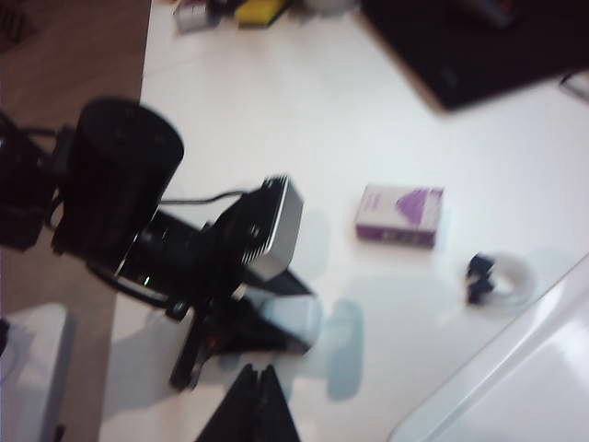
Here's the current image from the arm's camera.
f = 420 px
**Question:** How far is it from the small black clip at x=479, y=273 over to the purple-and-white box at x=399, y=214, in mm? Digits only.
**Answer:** 86

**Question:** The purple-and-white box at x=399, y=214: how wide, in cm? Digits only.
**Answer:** 7.4

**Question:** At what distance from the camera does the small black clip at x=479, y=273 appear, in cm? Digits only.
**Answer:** 34.5

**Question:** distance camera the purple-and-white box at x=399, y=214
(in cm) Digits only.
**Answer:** 39.0

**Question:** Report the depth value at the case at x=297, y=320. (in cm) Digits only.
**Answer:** 35.2

